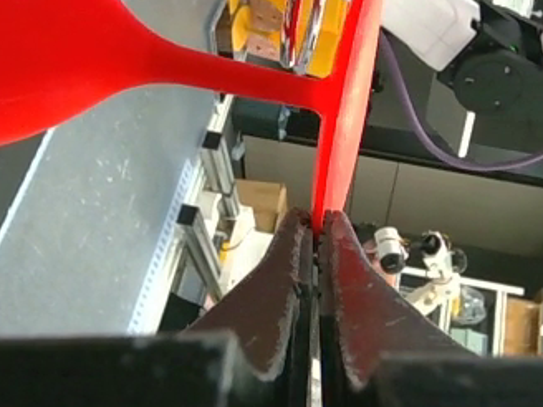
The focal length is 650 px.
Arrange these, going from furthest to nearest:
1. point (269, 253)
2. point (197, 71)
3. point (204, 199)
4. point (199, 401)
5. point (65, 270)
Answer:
point (204, 199) > point (65, 270) > point (197, 71) > point (269, 253) > point (199, 401)

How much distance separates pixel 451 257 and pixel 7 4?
1.12 metres

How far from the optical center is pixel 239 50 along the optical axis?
3.462 feet

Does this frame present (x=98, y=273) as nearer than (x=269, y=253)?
No

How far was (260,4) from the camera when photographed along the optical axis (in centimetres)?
99.2

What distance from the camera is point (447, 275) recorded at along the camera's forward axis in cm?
115.2

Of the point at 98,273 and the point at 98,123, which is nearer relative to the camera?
the point at 98,123

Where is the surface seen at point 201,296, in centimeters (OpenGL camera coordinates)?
(-12.2, -16.2, -117.2)

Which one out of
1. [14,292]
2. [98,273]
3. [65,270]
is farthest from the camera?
[98,273]

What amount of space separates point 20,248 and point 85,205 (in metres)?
0.11

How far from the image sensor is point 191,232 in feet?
3.08

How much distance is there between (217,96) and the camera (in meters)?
0.98

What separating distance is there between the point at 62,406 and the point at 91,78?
0.13m

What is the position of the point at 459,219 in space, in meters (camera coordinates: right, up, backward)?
(1.369, -0.112, -4.664)

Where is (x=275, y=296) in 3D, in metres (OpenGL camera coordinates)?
(0.001, -0.013, -0.095)

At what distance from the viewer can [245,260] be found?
1.20 meters

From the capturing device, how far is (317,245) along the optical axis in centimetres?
12.3

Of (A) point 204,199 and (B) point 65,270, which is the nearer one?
(B) point 65,270

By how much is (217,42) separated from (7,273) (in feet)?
1.77

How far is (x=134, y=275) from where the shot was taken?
2.604 ft

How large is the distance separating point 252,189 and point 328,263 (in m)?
3.94

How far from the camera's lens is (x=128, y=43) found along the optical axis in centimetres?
15.0
